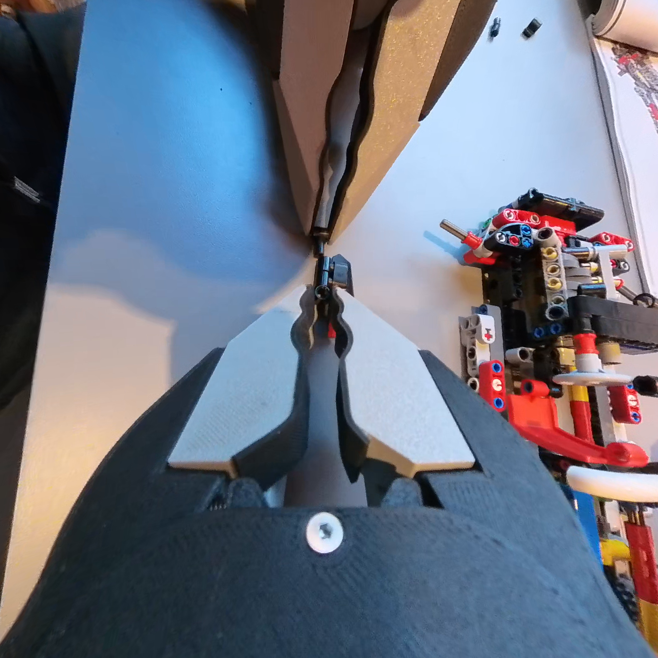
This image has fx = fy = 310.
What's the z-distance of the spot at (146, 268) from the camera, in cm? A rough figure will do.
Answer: Roughly 14 cm.
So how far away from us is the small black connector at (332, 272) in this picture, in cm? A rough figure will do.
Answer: The camera is 15 cm from the small black connector at (332, 272).
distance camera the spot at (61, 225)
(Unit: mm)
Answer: Approximately 134 mm.
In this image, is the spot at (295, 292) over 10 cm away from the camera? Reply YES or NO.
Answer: YES
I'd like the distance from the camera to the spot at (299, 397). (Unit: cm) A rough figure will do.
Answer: Approximately 8 cm.
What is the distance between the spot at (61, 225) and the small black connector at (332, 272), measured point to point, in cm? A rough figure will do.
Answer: Somewhere around 12 cm.
